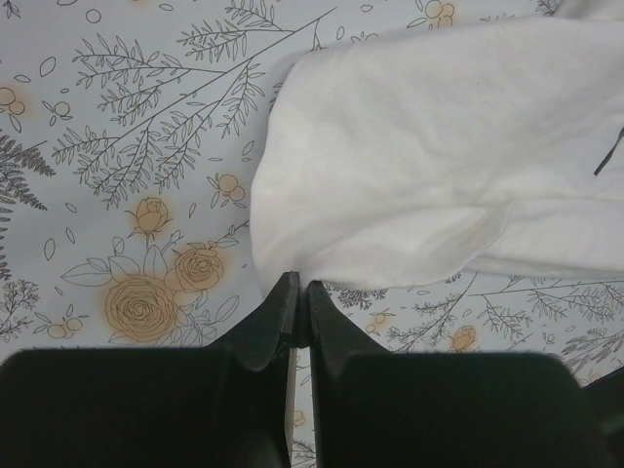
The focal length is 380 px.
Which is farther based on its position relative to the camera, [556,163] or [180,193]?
[556,163]

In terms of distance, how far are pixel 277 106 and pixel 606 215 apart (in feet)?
0.72

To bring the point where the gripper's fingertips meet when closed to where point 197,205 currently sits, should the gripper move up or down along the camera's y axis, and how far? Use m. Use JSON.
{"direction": "up", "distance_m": 0.036}

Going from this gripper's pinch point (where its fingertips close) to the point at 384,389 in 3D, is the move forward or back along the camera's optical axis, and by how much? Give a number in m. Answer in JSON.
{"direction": "back", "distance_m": 0.111}

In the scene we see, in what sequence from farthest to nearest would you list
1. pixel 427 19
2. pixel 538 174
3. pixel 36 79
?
pixel 538 174 → pixel 427 19 → pixel 36 79

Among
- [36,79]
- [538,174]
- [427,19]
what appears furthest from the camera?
[538,174]

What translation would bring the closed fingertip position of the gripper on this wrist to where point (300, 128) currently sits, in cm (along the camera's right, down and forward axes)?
(0.0, -7.3, 4.3)

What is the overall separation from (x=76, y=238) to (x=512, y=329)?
0.945 feet

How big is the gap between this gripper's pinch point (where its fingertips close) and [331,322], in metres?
0.06

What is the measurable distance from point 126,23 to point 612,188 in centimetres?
29.9

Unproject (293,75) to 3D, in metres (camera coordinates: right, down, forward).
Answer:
(-0.005, -0.078, 0.183)

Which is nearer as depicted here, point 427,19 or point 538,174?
point 427,19

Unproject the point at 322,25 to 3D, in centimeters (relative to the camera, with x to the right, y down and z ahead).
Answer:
(0.9, -10.7, 19.2)

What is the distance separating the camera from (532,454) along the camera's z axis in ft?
0.09

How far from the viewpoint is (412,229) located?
210 mm

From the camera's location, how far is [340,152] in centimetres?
20.1

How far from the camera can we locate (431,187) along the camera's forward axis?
8.51 inches

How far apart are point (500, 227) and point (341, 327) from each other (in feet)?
0.52

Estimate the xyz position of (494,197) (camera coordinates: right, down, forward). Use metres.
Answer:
(0.113, -0.024, 0.225)

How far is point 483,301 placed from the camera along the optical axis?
261mm

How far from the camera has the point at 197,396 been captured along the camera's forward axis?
38 millimetres

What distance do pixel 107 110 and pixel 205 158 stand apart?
0.168 feet

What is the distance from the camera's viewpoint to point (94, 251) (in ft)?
0.67

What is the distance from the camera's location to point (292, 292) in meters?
0.13

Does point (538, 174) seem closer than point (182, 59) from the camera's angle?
No

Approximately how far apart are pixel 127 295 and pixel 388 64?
186 millimetres

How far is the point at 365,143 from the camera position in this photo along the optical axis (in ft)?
0.66
